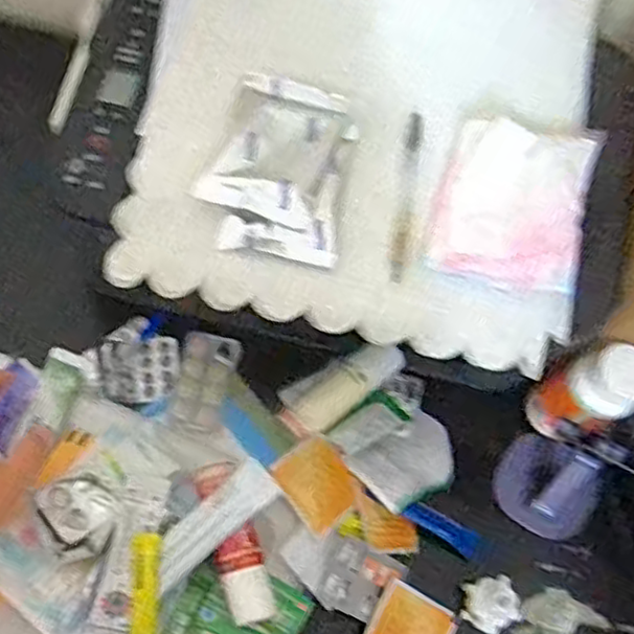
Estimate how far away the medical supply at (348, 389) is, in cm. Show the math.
Edges: (282, 420), (404, 354)
Actual size parallel to the image plane ≈ 11.7 cm
Size in pixels = √((404 − 282)² + (420 − 354)²) = 139 px
Focal length ≈ 710 px
Depth = focal length × actual size / size in pixels = 710 × 11.7 / 139 = 59.8 cm
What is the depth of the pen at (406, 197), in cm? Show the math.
Edges: (416, 112), (396, 282)
Actual size parallel to the image plane ≈ 12.5 cm
Size in pixels = √((416 − 396)² + (282 − 112)²) = 171 px
Depth = focal length × actual size / size in pixels = 710 × 12.5 / 171 = 51.9 cm
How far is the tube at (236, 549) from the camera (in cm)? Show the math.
Edges: (209, 465), (258, 624)
Actual size parallel to the image plane ≈ 12.1 cm
Size in pixels = √((258 − 209)² + (624 − 465)²) = 166 px
Depth = focal length × actual size / size in pixels = 710 × 12.1 / 166 = 51.8 cm
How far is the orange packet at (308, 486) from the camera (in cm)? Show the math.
Edges: (292, 448), (342, 519)
Actual size parallel to the image plane ≈ 6.8 cm
Size in pixels = √((342 − 292)² + (519 − 448)²) = 87 px
Depth = focal length × actual size / size in pixels = 710 × 6.8 / 87 = 55.5 cm
